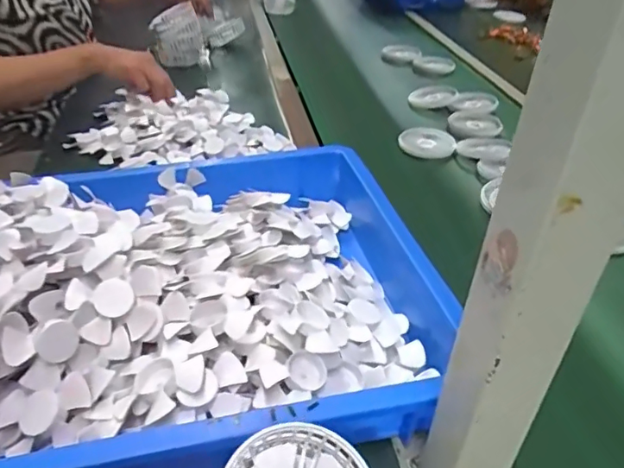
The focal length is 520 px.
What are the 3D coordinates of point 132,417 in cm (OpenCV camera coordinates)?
(-13.3, 13.6, 37.8)

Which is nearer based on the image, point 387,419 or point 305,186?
point 387,419

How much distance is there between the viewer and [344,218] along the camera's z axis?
62.7cm

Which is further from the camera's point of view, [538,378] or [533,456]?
[533,456]

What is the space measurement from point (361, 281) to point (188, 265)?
0.561 ft

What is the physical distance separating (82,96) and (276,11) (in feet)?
2.450

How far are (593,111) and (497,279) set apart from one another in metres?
0.093

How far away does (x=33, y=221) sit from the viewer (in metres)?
0.445

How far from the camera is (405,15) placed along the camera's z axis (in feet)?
4.602

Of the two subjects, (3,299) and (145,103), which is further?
(145,103)

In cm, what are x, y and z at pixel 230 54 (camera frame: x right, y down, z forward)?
(-19.0, -41.3, 118.8)

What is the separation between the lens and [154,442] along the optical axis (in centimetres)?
33.3

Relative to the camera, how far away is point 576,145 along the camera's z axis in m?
0.199

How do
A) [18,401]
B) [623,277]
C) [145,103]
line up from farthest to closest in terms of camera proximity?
[145,103]
[623,277]
[18,401]

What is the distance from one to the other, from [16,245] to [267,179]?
0.985ft

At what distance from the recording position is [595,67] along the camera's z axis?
0.182 meters

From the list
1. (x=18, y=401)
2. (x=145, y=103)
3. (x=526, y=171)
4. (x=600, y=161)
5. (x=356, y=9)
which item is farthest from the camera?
(x=356, y=9)

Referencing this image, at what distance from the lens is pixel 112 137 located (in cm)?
77.9

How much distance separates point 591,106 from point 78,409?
1.231ft

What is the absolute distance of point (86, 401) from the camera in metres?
0.368

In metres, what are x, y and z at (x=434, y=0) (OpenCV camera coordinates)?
(0.329, -0.630, 1.421)

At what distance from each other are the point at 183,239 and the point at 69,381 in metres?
0.175

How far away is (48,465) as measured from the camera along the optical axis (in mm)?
317
